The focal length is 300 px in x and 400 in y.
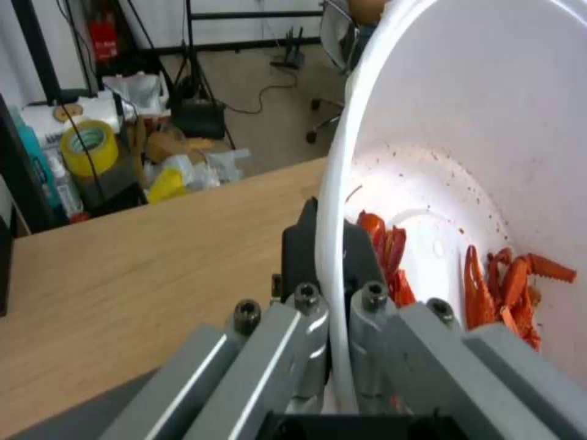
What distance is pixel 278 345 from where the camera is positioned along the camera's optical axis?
79 mm

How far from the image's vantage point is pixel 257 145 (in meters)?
2.04

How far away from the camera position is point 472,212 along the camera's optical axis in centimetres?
22.4

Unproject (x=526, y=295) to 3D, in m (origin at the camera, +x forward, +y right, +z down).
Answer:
(0.203, 0.162, 0.038)

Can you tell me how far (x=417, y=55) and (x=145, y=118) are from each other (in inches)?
68.24

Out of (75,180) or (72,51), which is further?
(72,51)

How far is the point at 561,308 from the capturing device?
0.658 ft

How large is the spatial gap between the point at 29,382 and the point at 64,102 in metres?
0.90

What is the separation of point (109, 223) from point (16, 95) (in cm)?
72.0

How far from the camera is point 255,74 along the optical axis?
2562 mm

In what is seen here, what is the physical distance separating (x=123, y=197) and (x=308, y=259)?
2.856 feet

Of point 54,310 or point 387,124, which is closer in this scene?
point 387,124

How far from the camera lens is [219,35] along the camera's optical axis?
261.3 centimetres

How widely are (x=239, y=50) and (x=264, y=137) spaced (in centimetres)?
102.0

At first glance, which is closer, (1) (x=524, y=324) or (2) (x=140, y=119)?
(1) (x=524, y=324)

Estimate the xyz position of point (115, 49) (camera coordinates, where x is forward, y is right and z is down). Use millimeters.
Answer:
(2099, -1259, -920)

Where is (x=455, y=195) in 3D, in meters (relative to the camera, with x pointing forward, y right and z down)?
(0.224, 0.123, -0.015)

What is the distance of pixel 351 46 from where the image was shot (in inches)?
67.97

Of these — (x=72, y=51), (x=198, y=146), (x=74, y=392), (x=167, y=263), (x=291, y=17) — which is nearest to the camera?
(x=74, y=392)

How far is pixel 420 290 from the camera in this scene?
199 millimetres

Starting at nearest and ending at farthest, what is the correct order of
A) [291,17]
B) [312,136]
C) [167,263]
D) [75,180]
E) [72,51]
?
1. [167,263]
2. [75,180]
3. [72,51]
4. [312,136]
5. [291,17]

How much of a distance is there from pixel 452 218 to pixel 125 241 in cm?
53.5

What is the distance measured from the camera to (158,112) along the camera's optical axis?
64.86 inches
